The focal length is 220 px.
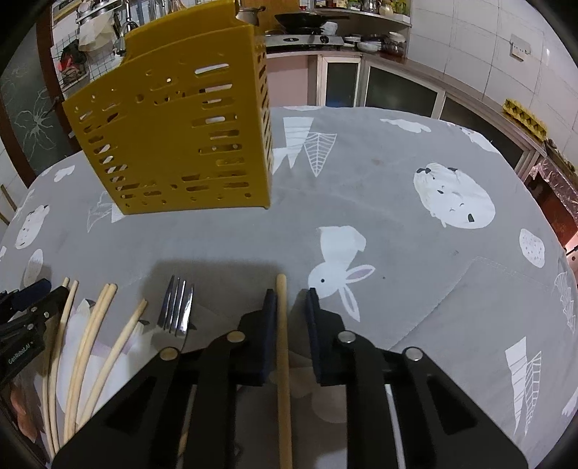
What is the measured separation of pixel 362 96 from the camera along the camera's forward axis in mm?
1132

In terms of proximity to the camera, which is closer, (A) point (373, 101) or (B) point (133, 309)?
(B) point (133, 309)

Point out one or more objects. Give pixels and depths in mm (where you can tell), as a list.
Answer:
- single chopstick [282,324]: 115 mm
- fork [177,307]: 120 mm
- egg carton [523,115]
- yellow slotted utensil holder [173,137]: 120 mm

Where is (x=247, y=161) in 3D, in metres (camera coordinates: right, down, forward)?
(-0.028, -0.050, 0.139)

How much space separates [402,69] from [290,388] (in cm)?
130.7

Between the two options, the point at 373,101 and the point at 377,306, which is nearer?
the point at 377,306

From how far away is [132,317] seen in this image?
114mm

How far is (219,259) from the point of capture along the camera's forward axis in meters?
0.14

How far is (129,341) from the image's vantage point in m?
0.11

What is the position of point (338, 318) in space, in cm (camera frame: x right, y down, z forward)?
(2.2, 3.7, 9.4)

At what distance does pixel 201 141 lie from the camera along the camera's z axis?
0.12 meters

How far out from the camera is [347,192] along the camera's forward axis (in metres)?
0.18

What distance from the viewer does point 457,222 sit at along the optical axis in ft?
0.51

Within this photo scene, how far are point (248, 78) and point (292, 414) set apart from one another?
17.8 cm

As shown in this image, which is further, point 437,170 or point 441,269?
point 437,170

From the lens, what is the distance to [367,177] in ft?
0.61

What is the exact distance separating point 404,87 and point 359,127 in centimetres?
105.1

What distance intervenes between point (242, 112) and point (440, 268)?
16.7 centimetres
